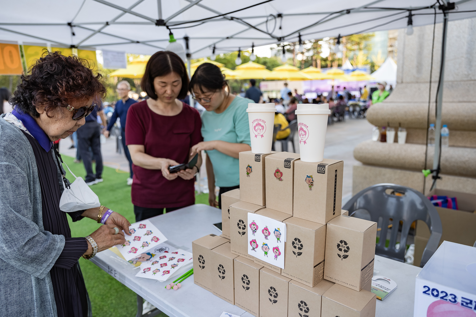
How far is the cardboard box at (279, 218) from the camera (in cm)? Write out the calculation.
Edge pixels: (274, 210), (263, 266)
Actual size ≈ 20.0 cm
Size in pixels = √((274 - 263)² + (266 - 210)²) = 57 px
Focal length ≈ 300 px
Distance from the camera = focal length · actual size / size in pixels = 300 · 20.0 / 57 = 105.3 cm
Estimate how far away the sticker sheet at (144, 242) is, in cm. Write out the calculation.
Edge pixels: (117, 249), (157, 228)
Actual size ≈ 22.1 cm
Size in pixels = √((157 - 117)² + (249 - 228)²) = 45 px
Distance from the camera = focal length · actual size / size in pixels = 300 · 22.1 / 45 = 147.3 cm
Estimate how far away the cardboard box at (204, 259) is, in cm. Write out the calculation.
Edge pixels: (213, 234), (195, 284)
Actual size ≈ 22.0 cm
Size in pixels = √((213 - 195)² + (284 - 234)²) = 53 px
Distance from the camera = focal length · actual size / size in pixels = 300 · 22.0 / 53 = 124.5 cm
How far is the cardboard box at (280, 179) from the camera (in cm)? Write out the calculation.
Edge pixels: (283, 151), (276, 210)
Actual size ≈ 20.9 cm
Size in pixels = √((283 - 276)² + (210 - 151)²) = 59 px
Distance from the camera = focal length · actual size / size in pixels = 300 · 20.9 / 59 = 106.3 cm
